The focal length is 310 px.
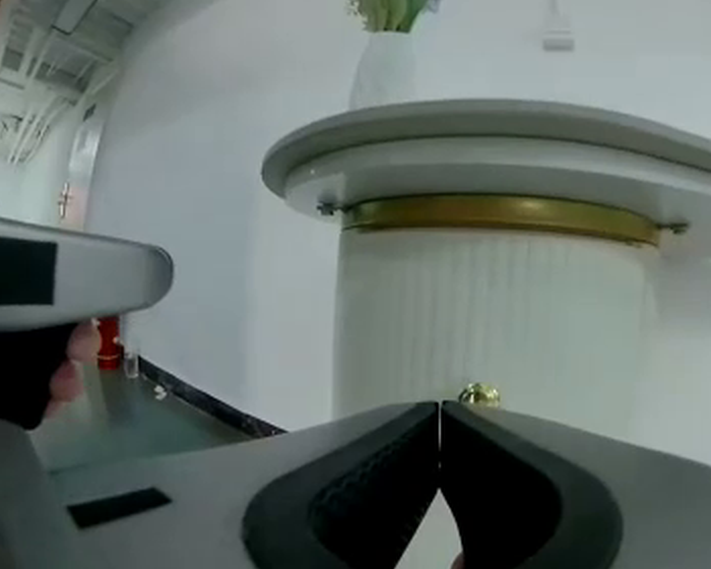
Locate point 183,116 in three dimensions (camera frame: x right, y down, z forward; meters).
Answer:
(-0.888, -0.786, 1.372)

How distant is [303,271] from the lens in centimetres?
97.3

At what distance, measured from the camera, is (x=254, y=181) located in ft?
3.559

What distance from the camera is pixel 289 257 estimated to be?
3.282 ft

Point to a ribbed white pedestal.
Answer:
[492,324]

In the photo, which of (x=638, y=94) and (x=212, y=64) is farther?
(x=212, y=64)

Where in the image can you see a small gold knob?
[480, 397]

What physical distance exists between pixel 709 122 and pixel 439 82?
0.749 m

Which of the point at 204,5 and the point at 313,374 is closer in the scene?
the point at 313,374

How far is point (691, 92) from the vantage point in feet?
1.243

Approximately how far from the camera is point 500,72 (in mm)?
641

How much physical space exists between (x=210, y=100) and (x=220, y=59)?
227 mm

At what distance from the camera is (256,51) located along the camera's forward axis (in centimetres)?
112.6

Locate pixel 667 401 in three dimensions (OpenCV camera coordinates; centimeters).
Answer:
(66.7, 29.3, 44.6)

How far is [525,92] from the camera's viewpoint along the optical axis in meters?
0.612

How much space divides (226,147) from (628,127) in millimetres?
1349

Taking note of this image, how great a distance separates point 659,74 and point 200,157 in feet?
5.478

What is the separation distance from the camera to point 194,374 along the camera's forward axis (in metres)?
1.307
